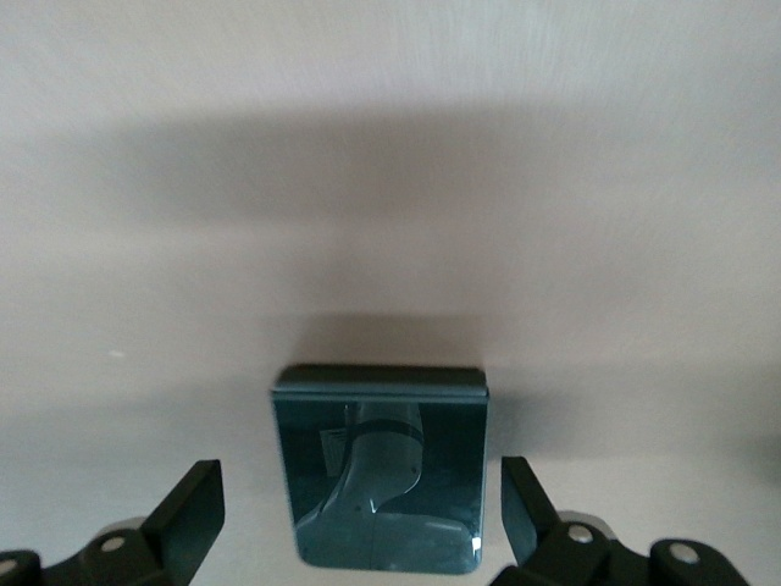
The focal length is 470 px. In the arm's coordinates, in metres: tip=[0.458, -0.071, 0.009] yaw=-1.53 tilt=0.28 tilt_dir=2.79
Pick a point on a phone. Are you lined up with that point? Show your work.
Phone: pixel (381, 471)
Going straight down, the gripper lands at: (362, 466)
Gap right in the image ≈ 0.008 m
Gap up in the image ≈ 0.005 m
Image right, in the arm's axes = (cos(yaw), sin(yaw)) = (cos(-1.53), sin(-1.53)) = (0.041, -0.999)
Image up, in the arm's axes = (-sin(yaw), cos(yaw)) = (0.999, 0.041)
Move = gap right × image right + gap up × image up = 0.008 × (0.041, -0.999) + 0.005 × (0.999, 0.041) = (0.005, -0.008) m
New position = tip + move = (0.458, -0.071) + (0.005, -0.008) = (0.463, -0.079) m
Length of the move = √(0.005² + (-0.008)²) = 0.009 m
Lined up (within 0.02 m)? 0.009 < 0.02, so yes
